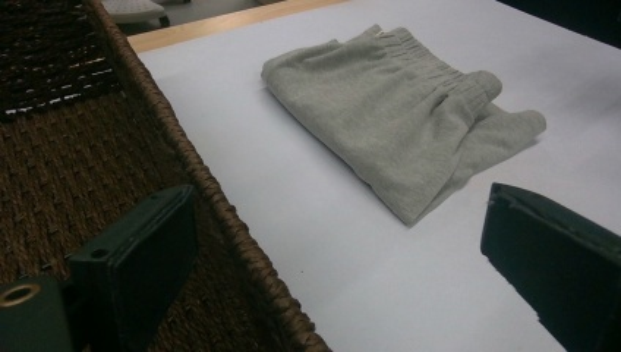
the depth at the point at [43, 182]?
25.3 centimetres.
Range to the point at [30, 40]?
About 27.3 centimetres.
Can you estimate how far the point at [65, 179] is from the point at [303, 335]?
Just about 26.9 centimetres.
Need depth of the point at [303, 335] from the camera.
Maybe 7.8 centimetres.
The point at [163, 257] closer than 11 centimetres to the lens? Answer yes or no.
Yes.
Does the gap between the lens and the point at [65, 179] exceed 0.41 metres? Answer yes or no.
No.
